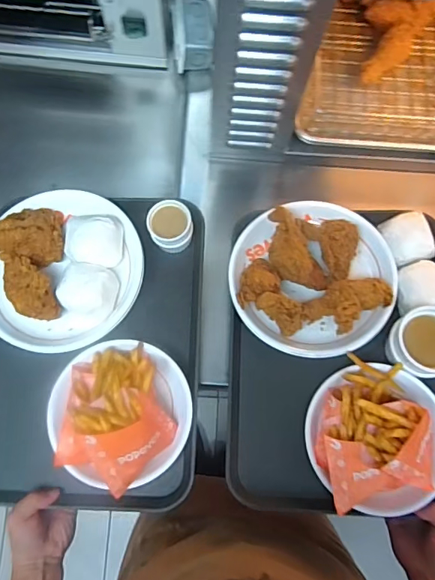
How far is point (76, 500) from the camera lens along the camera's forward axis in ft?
1.874

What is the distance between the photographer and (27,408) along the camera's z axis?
636 millimetres

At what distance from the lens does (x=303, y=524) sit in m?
0.622

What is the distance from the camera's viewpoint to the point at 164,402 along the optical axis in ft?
1.901

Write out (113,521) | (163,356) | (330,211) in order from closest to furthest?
(163,356) < (330,211) < (113,521)

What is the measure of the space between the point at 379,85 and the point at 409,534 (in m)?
0.631

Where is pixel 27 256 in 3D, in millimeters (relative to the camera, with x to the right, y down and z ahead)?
(-247, -43, 604)

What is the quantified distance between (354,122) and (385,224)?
0.166m

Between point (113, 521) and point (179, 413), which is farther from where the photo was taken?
point (113, 521)

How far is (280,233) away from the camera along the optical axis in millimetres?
617

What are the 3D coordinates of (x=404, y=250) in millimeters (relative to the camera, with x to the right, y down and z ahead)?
(252, -53, 625)

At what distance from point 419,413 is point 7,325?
51.6 centimetres

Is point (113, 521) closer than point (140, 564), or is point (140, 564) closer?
point (140, 564)

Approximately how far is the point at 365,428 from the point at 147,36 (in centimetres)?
61.9

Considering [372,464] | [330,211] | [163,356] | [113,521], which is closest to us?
[372,464]

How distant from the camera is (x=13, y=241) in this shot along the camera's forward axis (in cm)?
58.6

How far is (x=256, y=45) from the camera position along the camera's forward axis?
49.7 cm

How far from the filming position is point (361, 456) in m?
0.527

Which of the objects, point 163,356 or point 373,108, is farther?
point 373,108

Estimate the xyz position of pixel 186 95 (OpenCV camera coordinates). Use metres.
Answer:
(-0.051, -0.316, 0.755)

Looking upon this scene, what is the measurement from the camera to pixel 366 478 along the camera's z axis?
529mm

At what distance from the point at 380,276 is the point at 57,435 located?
46.0 cm

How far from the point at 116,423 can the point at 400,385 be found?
1.140 ft
